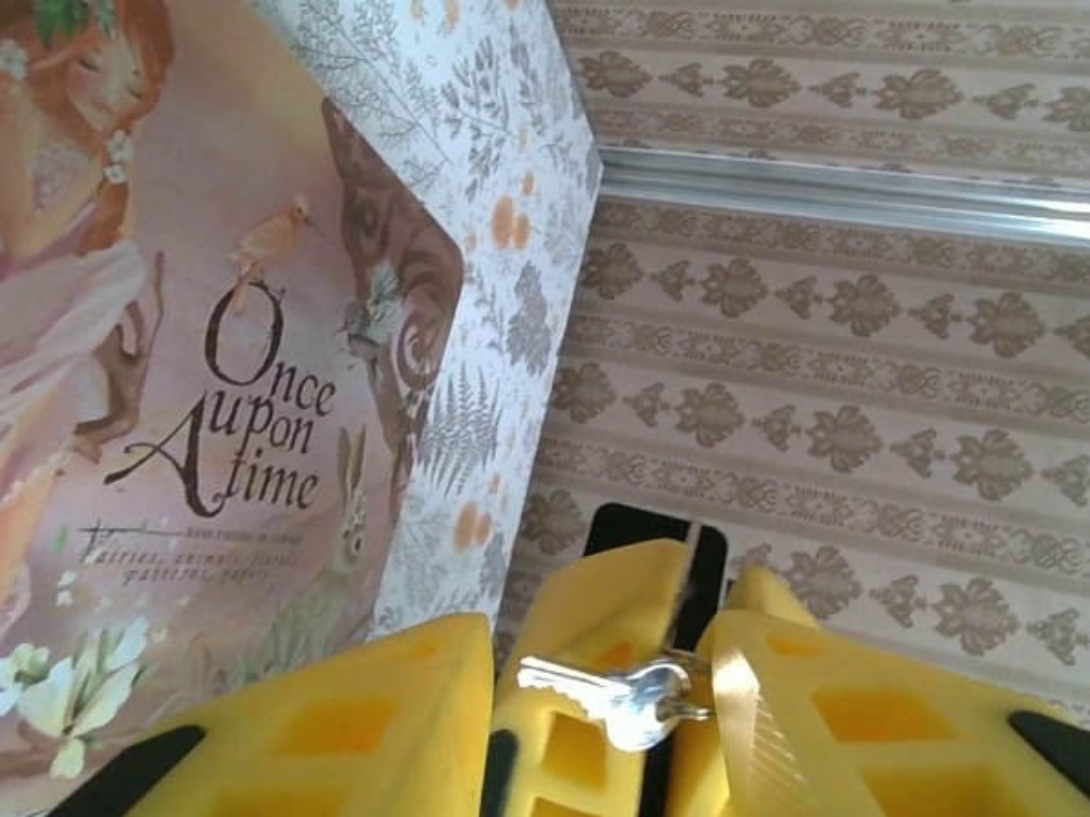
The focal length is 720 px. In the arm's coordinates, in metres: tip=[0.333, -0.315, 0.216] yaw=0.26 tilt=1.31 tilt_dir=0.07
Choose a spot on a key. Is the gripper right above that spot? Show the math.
Key: at (600, 688)
Going straight down, the gripper lands: left of the image
Offset right in the image ≈ -0.001 m
Offset up in the image ≈ -0.011 m
Image right, in the arm's axes = (cos(yaw), sin(yaw)) = (cos(0.26), sin(0.26)) = (0.966, 0.257)
Image up, in the arm's axes = (-sin(yaw), cos(yaw)) = (-0.257, 0.966)
Move = offset right * image right + offset up * image up = -0.001 * (0.966, 0.257) + (-0.011) * (-0.257, 0.966) = (0.002, -0.011) m
New position = tip + move = (0.333, -0.315) + (0.002, -0.011) = (0.335, -0.326) m
Distance to move = sqrt(0.002^2 + (-0.011)^2) = 0.011 m
Lined up (within 0.02 m)? 0.011 < 0.02, so yes
